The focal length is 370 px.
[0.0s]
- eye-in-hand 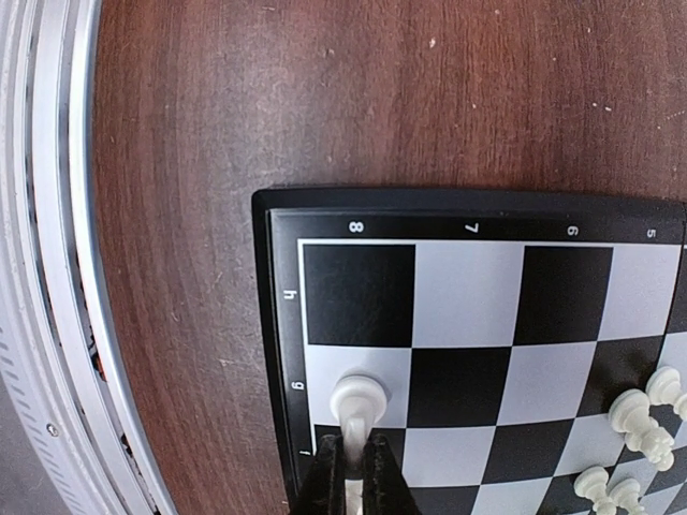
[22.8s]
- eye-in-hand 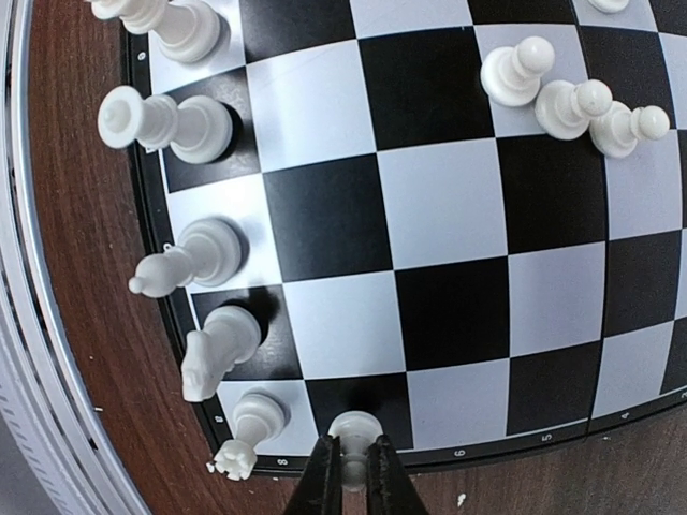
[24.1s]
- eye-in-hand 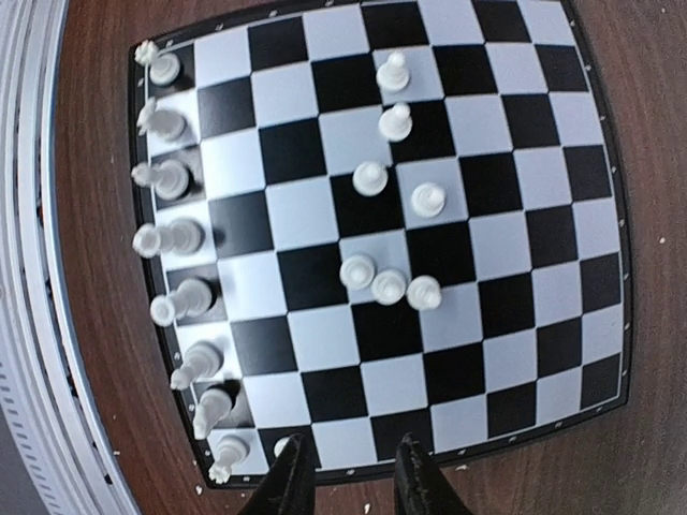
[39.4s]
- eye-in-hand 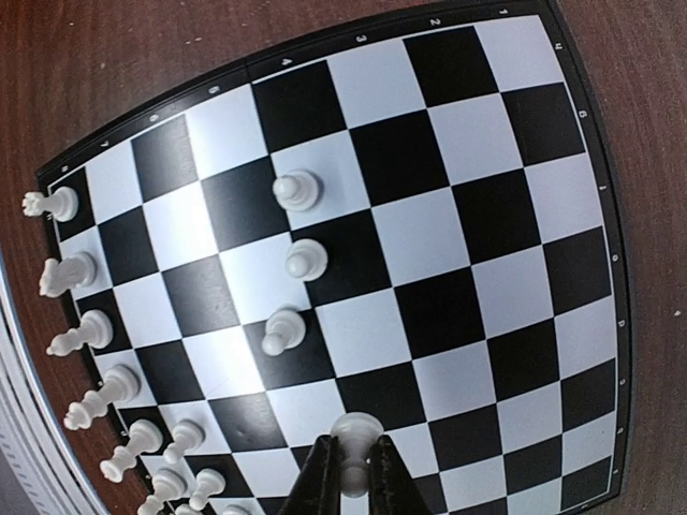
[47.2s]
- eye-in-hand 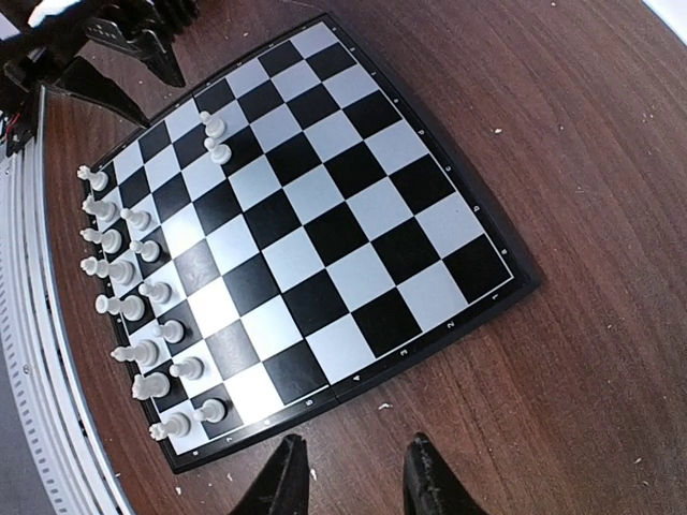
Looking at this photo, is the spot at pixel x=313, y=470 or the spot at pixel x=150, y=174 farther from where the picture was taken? The spot at pixel x=150, y=174, by depth.
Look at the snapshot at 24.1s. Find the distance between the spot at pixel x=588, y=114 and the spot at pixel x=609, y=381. About 162 millimetres apart.
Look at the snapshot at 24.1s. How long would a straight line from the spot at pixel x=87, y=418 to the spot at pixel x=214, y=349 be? approx 143 millimetres
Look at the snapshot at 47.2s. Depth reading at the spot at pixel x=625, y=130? The depth is 223 millimetres.
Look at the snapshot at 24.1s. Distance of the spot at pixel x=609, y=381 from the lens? Its depth is about 178 millimetres.
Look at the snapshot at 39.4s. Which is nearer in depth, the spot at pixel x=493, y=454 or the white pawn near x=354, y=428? The white pawn near x=354, y=428.
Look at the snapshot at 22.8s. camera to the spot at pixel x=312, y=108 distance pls 90 millimetres, roughly.
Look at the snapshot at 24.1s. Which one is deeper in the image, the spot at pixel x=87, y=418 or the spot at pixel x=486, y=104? Looks like the spot at pixel x=87, y=418.
